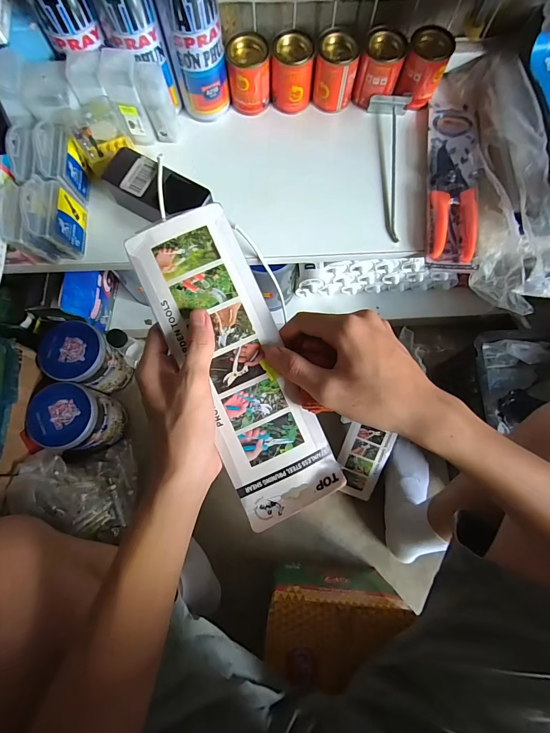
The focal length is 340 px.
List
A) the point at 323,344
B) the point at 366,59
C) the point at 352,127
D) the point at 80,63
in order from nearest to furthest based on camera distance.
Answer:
the point at 323,344
the point at 80,63
the point at 366,59
the point at 352,127

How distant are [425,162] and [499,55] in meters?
0.17

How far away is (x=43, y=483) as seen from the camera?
549mm

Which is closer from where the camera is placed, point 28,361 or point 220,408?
point 220,408

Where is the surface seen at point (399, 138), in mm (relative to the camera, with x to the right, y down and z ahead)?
(172, -316, 472)

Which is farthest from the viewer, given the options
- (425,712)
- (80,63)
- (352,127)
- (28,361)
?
(28,361)

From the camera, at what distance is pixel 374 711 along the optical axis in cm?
34.5

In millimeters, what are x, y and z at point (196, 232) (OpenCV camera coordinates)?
(-65, -110, 282)

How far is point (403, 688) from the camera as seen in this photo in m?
0.34

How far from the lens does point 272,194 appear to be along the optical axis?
556 mm

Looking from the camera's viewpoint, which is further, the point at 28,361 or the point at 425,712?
the point at 28,361

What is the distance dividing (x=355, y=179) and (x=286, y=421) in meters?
0.43

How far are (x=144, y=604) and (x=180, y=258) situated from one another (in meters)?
0.26

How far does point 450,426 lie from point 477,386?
428 mm

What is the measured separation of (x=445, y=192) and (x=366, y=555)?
64.6 centimetres

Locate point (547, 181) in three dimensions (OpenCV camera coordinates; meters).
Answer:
(0.319, -0.217, 0.400)

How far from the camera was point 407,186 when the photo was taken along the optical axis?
46.1 centimetres

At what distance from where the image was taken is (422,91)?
460 millimetres

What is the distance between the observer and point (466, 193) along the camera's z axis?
441mm

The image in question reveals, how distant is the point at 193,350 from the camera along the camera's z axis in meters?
0.27

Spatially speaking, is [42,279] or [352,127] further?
[42,279]

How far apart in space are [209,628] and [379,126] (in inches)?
27.10

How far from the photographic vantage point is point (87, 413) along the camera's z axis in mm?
592
